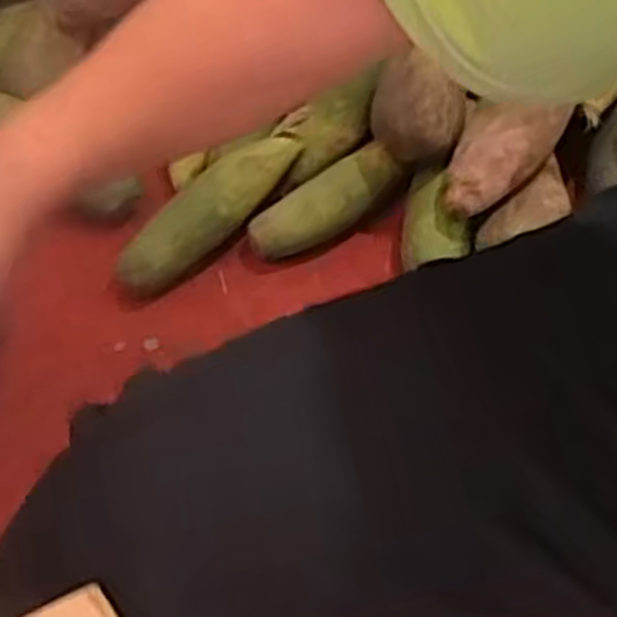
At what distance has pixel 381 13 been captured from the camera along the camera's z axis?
34.8 cm

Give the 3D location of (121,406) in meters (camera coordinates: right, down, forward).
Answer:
(-0.066, 0.034, 0.327)

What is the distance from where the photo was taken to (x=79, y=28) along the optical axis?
2.787 feet

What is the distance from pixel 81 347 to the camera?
75.1cm

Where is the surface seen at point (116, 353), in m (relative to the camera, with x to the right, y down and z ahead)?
(-0.157, 0.036, 0.755)

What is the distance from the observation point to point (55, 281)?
765 millimetres

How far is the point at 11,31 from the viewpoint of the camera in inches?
33.24

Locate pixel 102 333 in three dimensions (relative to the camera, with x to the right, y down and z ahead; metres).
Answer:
(-0.170, 0.020, 0.760)

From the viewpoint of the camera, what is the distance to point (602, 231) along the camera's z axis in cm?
37.9

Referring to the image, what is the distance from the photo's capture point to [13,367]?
0.731 metres

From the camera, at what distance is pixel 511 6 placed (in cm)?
27.5

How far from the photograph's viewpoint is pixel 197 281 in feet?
2.578

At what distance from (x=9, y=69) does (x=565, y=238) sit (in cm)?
63.3

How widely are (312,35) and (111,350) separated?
45.5 centimetres

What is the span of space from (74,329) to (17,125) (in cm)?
40.4
